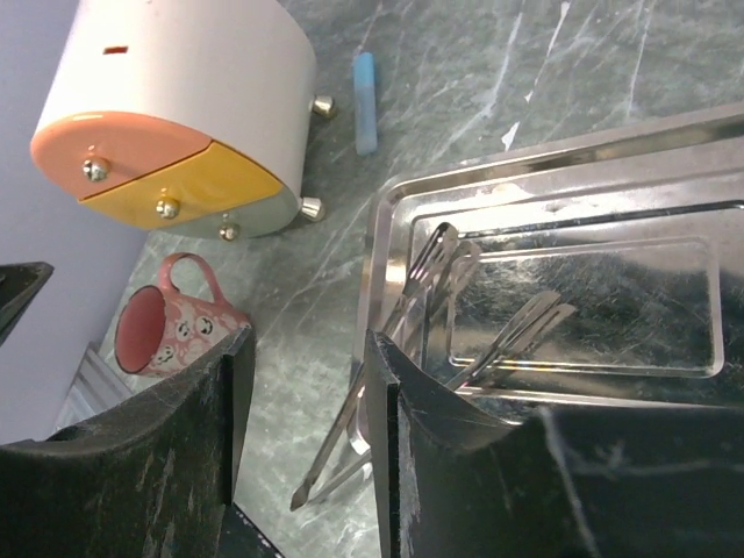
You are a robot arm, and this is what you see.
After mirroring the image top-to-bottom, on which side of the gripper, left or right, would the pink mug at (173, 324) sit?
Answer: left
In the unaltered camera image, is the pink mug at (173, 324) to the right or left of the gripper?
Answer: left
